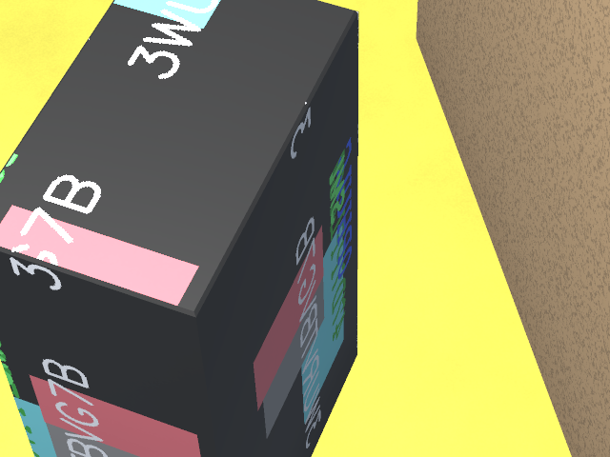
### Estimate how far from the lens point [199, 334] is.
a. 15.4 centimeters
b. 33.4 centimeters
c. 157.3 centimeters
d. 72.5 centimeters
b.

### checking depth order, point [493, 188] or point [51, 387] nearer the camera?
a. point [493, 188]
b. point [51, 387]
b.

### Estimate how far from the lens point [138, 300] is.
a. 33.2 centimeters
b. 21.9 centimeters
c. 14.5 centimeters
a.

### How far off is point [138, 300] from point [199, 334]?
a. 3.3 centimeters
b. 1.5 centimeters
b.

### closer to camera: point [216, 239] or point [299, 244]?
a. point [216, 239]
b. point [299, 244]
a.

